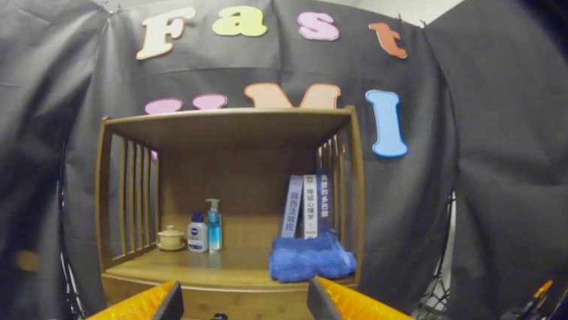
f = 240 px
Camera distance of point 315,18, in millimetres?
1016 millimetres.
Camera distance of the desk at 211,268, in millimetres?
500 millimetres.
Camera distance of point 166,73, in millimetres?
850 millimetres.
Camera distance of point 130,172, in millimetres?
572 millimetres.
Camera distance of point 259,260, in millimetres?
587 millimetres.
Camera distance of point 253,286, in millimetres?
402 millimetres.
